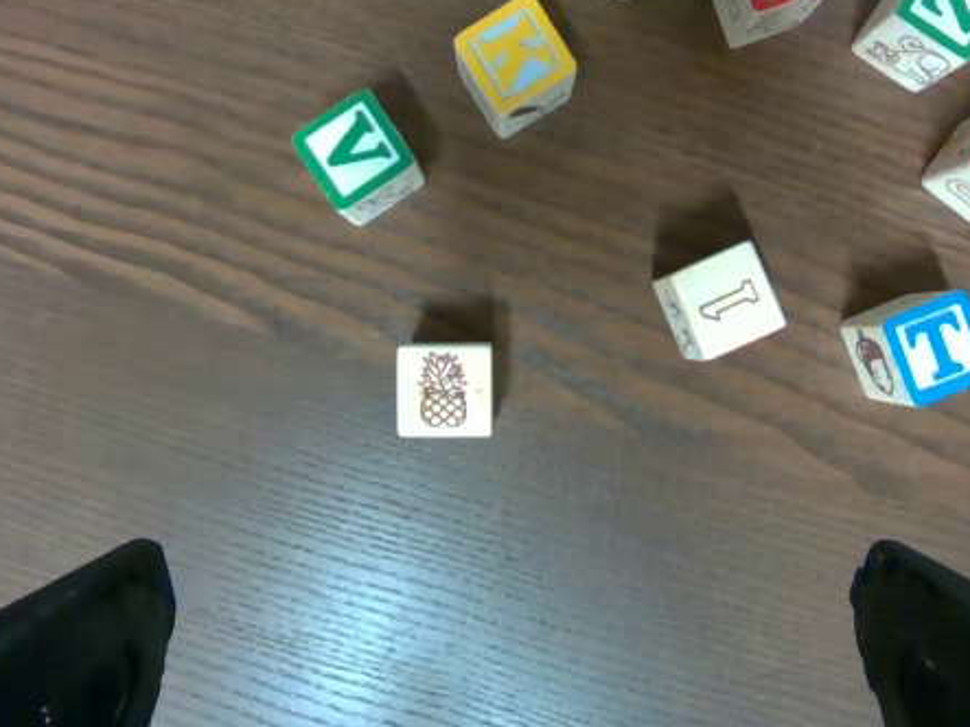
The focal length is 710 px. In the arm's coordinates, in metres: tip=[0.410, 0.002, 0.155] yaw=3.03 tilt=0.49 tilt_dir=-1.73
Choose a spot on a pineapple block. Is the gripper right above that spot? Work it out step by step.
Pineapple block: at (441, 368)
Going straight down, the gripper lands at: (492, 441)
Gap right in the picture ≈ -0.017 m
Gap up in the picture ≈ 0.027 m
Picture right, in the arm's axes = (cos(yaw), sin(yaw)) = (cos(3.03), sin(3.03)) = (-0.994, 0.111)
Picture up, in the arm's axes = (-sin(yaw), cos(yaw)) = (-0.111, -0.994)
Move = gap right · picture right + gap up · picture up = -0.017 · (-0.994, 0.111) + 0.027 · (-0.111, -0.994) = (0.014, -0.029) m
New position = tip + move = (0.410, 0.002) + (0.014, -0.029) = (0.424, -0.027) m
Distance to move = √(0.014² + (-0.029)²) = 0.032 m
Lined up (within 0.02 m)? 0.032 ≥ 0.02, so no
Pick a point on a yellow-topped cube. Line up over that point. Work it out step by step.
Yellow-topped cube: at (517, 68)
Going straight down, the gripper lands at: (492, 441)
Gap right in the picture ≈ 0.006 m
Gap up in the picture ≈ 0.123 m
Picture right, in the arm's axes = (cos(yaw), sin(yaw)) = (cos(3.03), sin(3.03)) = (-0.994, 0.111)
Picture up, in the arm's axes = (-sin(yaw), cos(yaw)) = (-0.111, -0.994)
Move = gap right · picture right + gap up · picture up = 0.006 · (-0.994, 0.111) + 0.123 · (-0.111, -0.994) = (-0.020, -0.122) m
New position = tip + move = (0.410, 0.002) + (-0.020, -0.122) = (0.390, -0.120) m
Distance to move = √((-0.020)² + (-0.122)²) = 0.124 m
Lined up before moving (within 0.02 m)? 0.124 ≥ 0.02, so no
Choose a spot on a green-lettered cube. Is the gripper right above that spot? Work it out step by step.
Green-lettered cube: at (353, 147)
Going straight down, the gripper lands at: (492, 441)
Gap right in the picture ≈ -0.045 m
Gap up in the picture ≈ 0.098 m
Picture right, in the arm's axes = (cos(yaw), sin(yaw)) = (cos(3.03), sin(3.03)) = (-0.994, 0.111)
Picture up, in the arm's axes = (-sin(yaw), cos(yaw)) = (-0.111, -0.994)
Move = gap right · picture right + gap up · picture up = -0.045 · (-0.994, 0.111) + 0.098 · (-0.111, -0.994) = (0.034, -0.102) m
New position = tip + move = (0.410, 0.002) + (0.034, -0.102) = (0.444, -0.100) m
Distance to move = √(0.034² + (-0.102)²) = 0.108 m
Lined up (within 0.02 m)? 0.108 ≥ 0.02, so no
